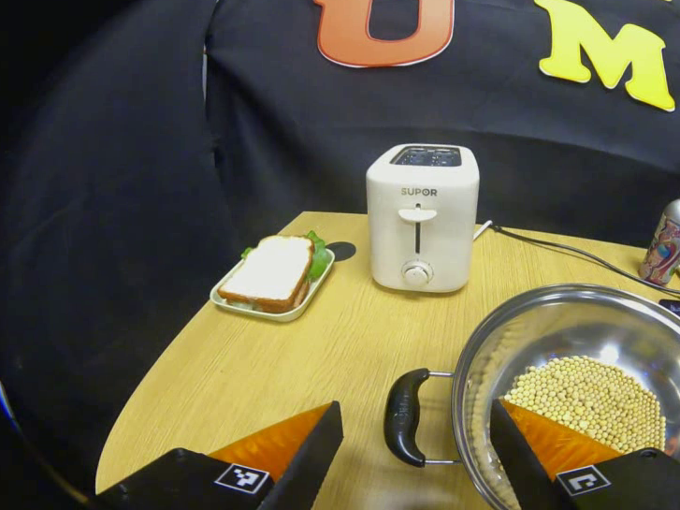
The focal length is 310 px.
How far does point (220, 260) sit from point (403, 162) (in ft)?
1.698

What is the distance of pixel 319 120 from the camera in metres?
0.561

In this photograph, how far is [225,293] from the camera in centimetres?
33.7

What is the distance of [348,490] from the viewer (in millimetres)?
153

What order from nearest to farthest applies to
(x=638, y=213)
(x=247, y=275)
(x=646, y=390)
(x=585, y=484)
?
1. (x=585, y=484)
2. (x=646, y=390)
3. (x=247, y=275)
4. (x=638, y=213)

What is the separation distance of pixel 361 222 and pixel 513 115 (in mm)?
380

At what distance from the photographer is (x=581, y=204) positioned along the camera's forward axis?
1.551ft

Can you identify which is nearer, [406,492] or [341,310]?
[406,492]

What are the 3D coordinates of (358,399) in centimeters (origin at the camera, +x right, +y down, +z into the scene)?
(0.9, 13.8, 22.8)

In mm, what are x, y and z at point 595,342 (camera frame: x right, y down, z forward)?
(241, 93, 198)

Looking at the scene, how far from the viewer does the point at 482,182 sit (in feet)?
1.759

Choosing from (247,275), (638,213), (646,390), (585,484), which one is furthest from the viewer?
(638,213)

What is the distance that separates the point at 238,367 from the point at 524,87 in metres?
0.678

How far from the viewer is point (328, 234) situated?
1.668 ft

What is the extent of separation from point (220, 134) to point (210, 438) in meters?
0.642

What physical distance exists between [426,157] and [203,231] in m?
0.510

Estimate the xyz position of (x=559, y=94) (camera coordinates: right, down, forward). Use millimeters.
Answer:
(388, -385, 390)

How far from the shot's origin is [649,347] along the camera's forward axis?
15.7 cm

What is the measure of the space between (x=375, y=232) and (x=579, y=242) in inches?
14.97

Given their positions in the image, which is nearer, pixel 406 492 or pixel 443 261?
pixel 406 492

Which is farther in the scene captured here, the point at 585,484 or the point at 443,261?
the point at 443,261

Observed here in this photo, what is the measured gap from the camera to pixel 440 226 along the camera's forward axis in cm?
28.7

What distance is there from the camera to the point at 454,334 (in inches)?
10.88
